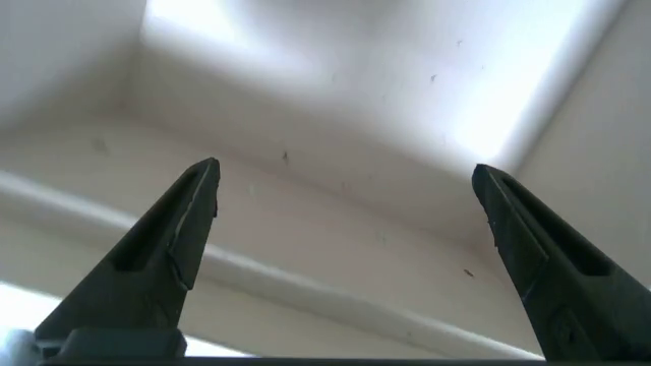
The distance between the lens and the surface at (448, 192) is 28.4 centimeters.
As the crow flies, the surface at (634, 79) to the surface at (448, 192) is 13.9 centimeters.
The estimated depth of the surface at (174, 82) from the camera is 25.0 centimeters.
From the lens, the surface at (309, 176) is about 27.4 centimeters away.
Seen from the camera, the surface at (303, 94) lies at a depth of 25.4 centimeters.
Measured in 3D, the distance from the surface at (288, 20) to the surface at (303, 94) is 5.2 centimeters.
In camera coordinates, the surface at (634, 79) has a depth of 21.0 centimeters.
Between the surface at (309, 176) and the surface at (254, 340), the distance is 15.6 centimeters.
